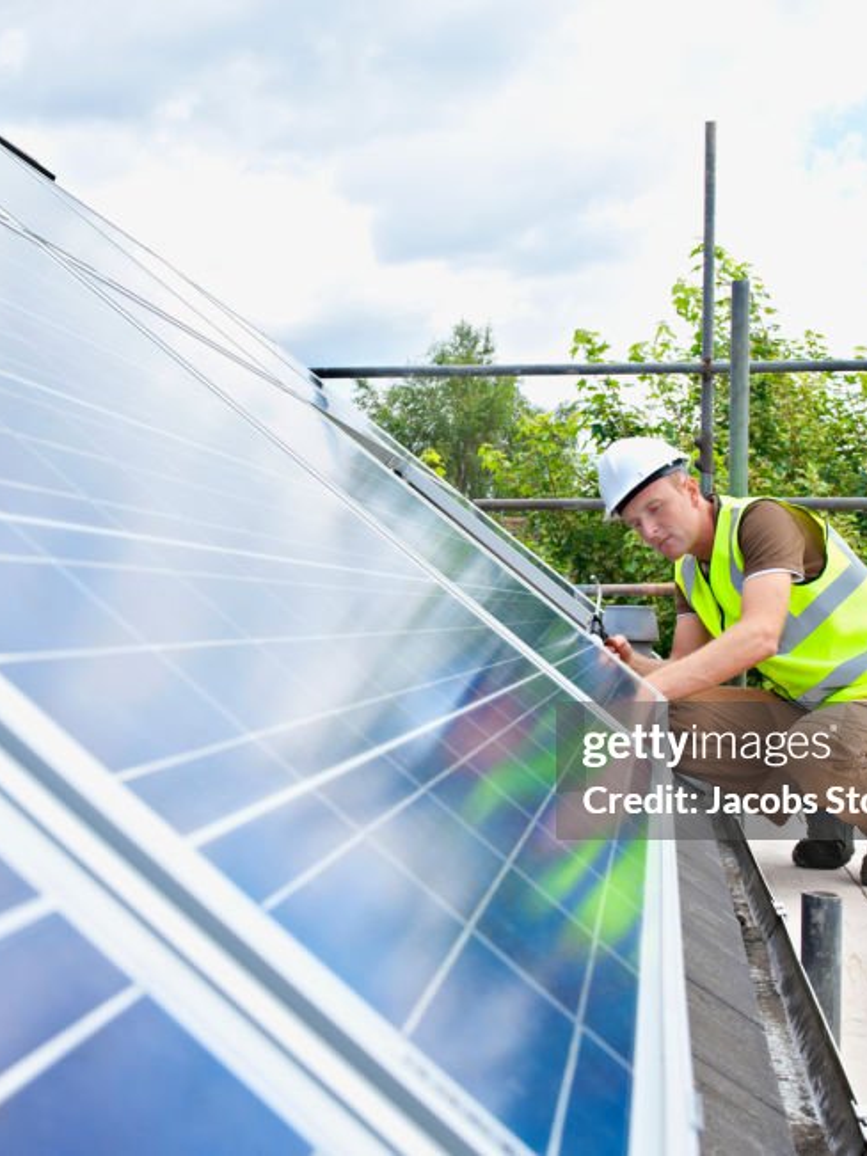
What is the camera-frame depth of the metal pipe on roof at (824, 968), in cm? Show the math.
Opposite edges: (837, 896), (836, 1045)
True span parallel to the image plane ≈ 26.3 cm
Span in pixels = √((837 - 836)² + (1045 - 896)²) = 149 px
Focal length ≈ 1390 px
Depth = focal length × true span / span in pixels = 1390 × 26.3 / 149 = 245.3 cm
